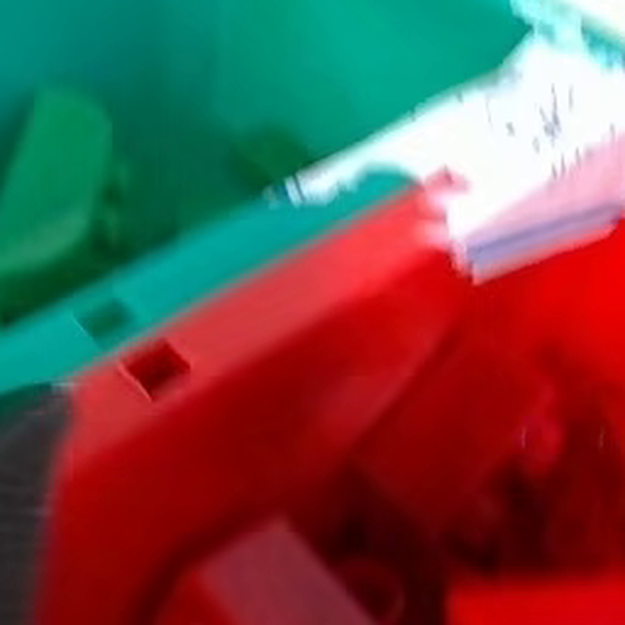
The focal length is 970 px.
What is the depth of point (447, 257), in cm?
15.3
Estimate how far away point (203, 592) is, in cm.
13.8
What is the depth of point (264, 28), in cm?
24.8
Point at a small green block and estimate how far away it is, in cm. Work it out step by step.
Pixel: (57, 220)
Edges: (2, 189), (122, 236)
Span in pixels = √((122 − 2)² + (236 − 189)²) = 129 px
Actual span ≈ 2.6 cm
Distance from the camera = focal length × actual span ÷ span in pixels = 970 × 2.6 ÷ 129 = 19.6 cm
